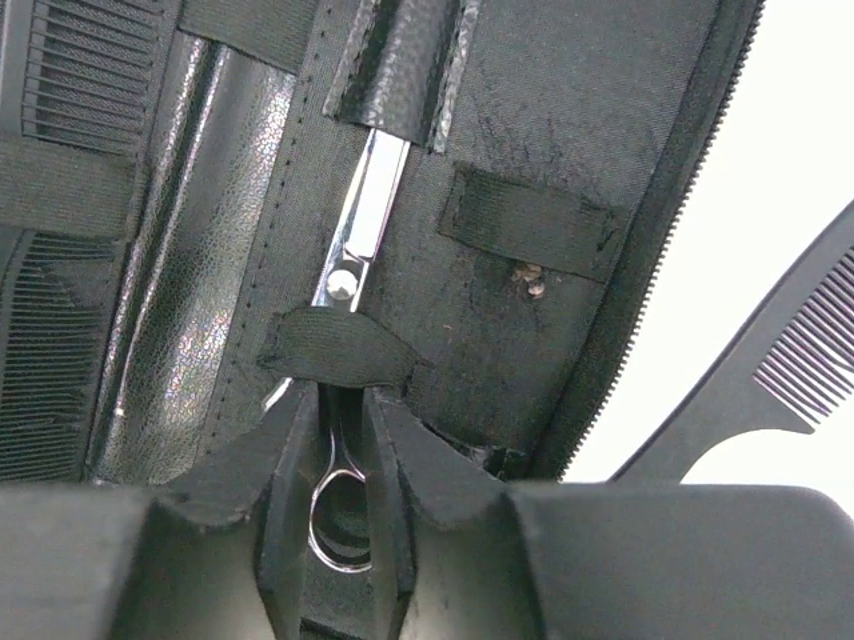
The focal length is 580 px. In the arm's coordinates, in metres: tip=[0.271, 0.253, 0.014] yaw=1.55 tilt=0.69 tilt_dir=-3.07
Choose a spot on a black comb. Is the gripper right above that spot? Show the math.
Black comb: pixel (835, 316)
Going straight down, the gripper lands at: (338, 390)
Gap right in the picture ≈ 0.127 m
Gap up in the picture ≈ 0.020 m
Picture right, in the arm's axes = (cos(yaw), sin(yaw)) = (cos(1.55), sin(1.55)) = (0.021, 1.000)
Picture up, in the arm's axes = (-sin(yaw), cos(yaw)) = (-1.000, 0.021)
Move = gap right × picture right + gap up × picture up = 0.127 × (0.021, 1.000) + 0.020 × (-1.000, 0.021) = (-0.017, 0.127) m
Goal = tip + move = (0.271, 0.253) + (-0.017, 0.127) = (0.254, 0.380) m
Distance to move = √((-0.017)² + 0.127²) = 0.128 m
Lined up (within 0.02 m)? 0.128 ≥ 0.02, so no
